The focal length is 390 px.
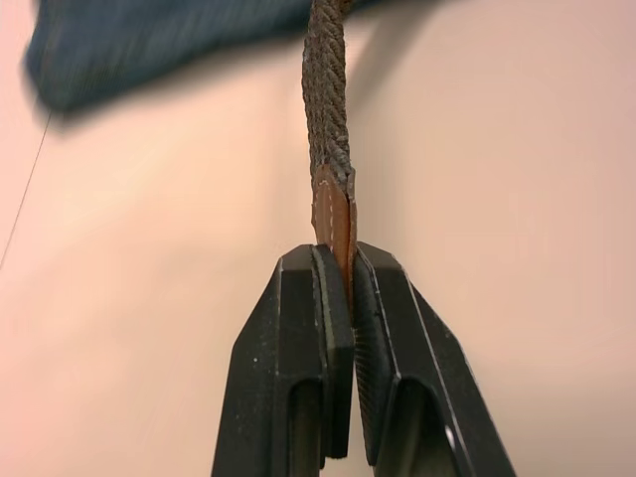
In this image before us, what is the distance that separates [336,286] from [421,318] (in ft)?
0.05

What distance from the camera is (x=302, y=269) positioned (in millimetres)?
72

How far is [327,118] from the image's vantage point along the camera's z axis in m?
0.10

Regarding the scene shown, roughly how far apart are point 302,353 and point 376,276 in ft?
0.07

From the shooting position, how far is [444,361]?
2.41 inches

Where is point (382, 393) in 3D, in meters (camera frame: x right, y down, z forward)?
(0.010, 0.024, 0.061)

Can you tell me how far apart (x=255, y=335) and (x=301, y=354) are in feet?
0.03

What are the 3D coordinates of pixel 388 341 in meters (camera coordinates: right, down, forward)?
(0.011, 0.017, 0.063)

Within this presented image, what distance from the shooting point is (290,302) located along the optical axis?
0.219ft

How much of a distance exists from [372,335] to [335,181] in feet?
0.11

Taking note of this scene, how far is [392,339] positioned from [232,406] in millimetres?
26

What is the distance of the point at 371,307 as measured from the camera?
0.07m

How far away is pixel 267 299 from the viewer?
0.238ft

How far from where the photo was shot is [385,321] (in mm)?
65

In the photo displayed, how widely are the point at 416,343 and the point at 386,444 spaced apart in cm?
1.8

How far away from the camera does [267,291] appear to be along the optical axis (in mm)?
74

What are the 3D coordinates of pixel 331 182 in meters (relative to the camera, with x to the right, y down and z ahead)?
(0.003, -0.012, 0.086)

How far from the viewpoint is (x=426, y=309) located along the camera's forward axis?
0.07 meters
